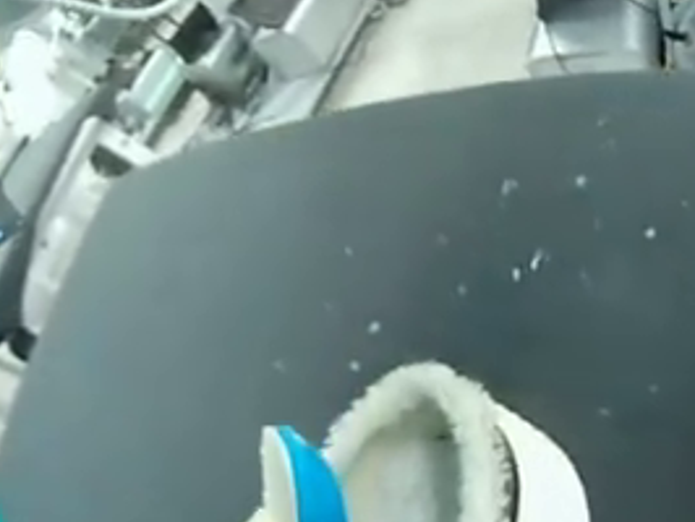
What's the distance to the spot at x=186, y=254 from the camera position?
Options: 0.38 metres | 0.60 metres

0.38 metres

Can you tell how far the spot at x=241, y=160 is from the camera?
Options: 0.18 metres | 0.40 metres

0.40 metres

So how far away from us is the spot at x=327, y=254 in this picture?
Options: 0.19 metres | 0.13 metres | 0.28 metres | 0.09 metres

0.28 metres

Out of the spot at x=30, y=249 and the spot at x=142, y=408, which is closer in?
Options: the spot at x=30, y=249 | the spot at x=142, y=408

the spot at x=142, y=408

How far does the camera sit from the spot at x=137, y=43?
Options: 1.19 metres | 0.68 metres | 2.05 metres | 3.56 metres

3.56 metres

